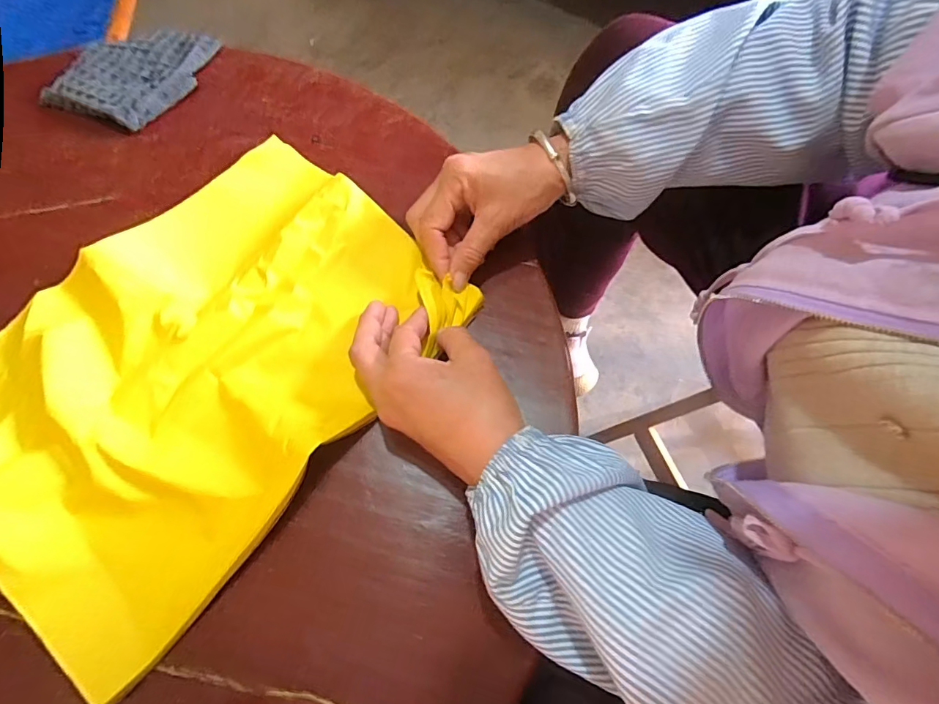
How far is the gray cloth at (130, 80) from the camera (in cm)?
47.0
